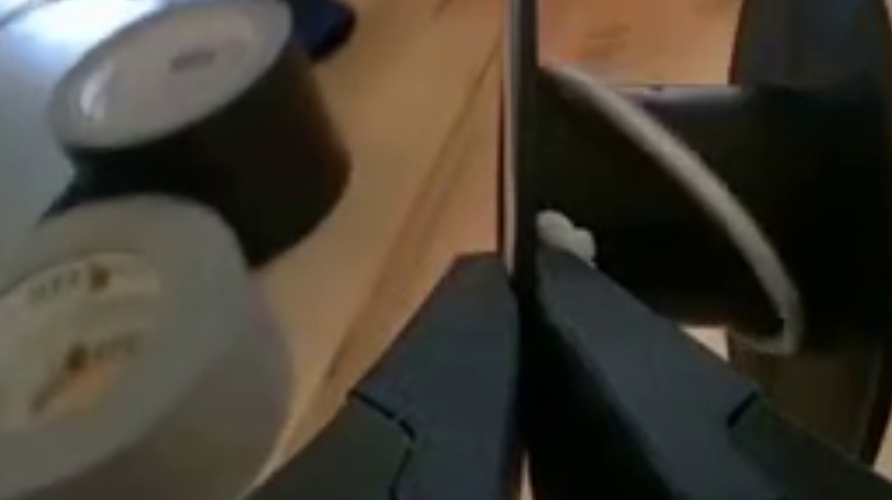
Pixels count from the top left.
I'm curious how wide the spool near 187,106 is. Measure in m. 0.102 m
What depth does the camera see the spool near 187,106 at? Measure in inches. 17.2 in
